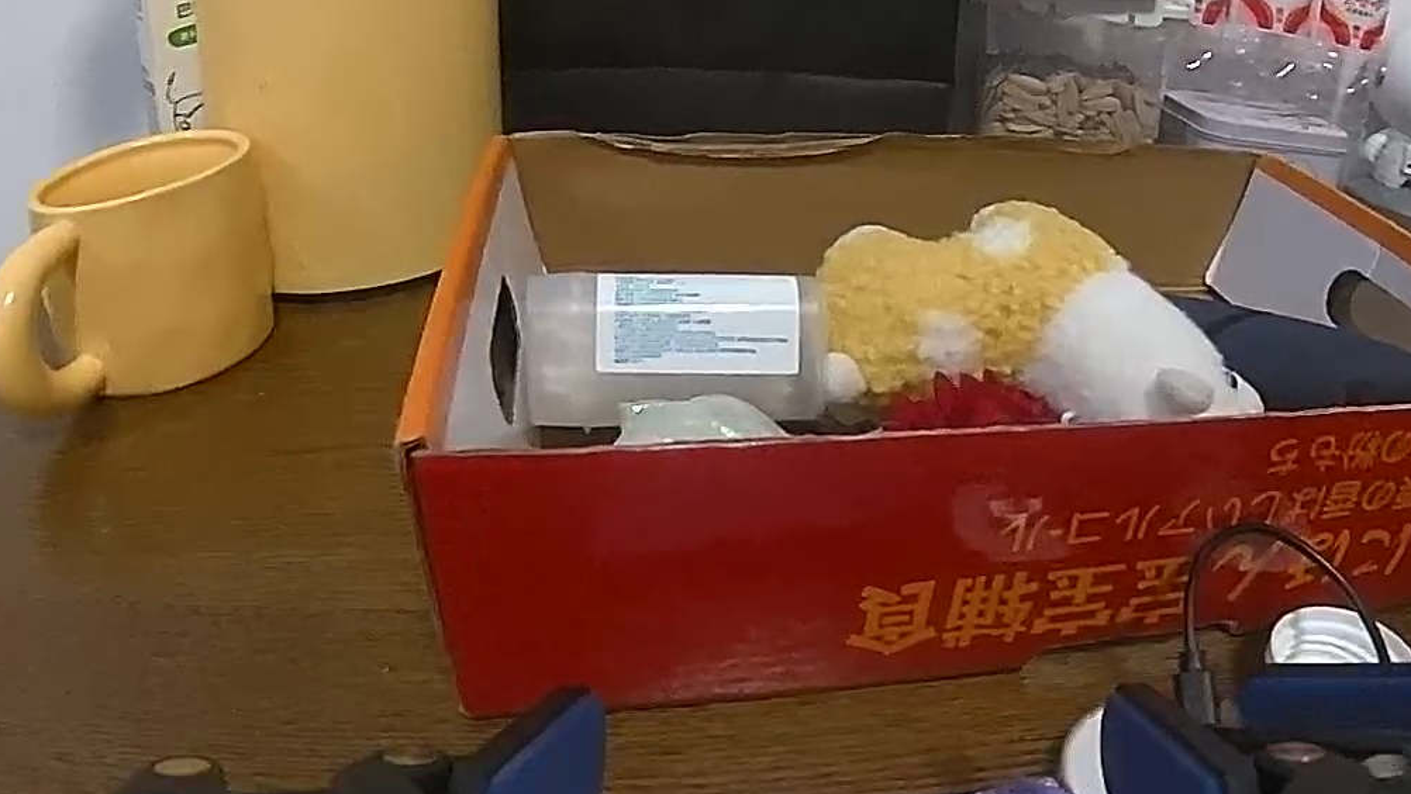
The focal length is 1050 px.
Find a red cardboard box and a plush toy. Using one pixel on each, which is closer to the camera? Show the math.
Red cardboard box: pixel (669, 573), depth ~ 20.2 cm
Plush toy: pixel (1021, 293), depth ~ 30.1 cm
Depths: 20.2 < 30.1
Closer: red cardboard box
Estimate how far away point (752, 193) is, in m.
0.40
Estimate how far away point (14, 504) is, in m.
0.26
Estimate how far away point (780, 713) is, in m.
0.23
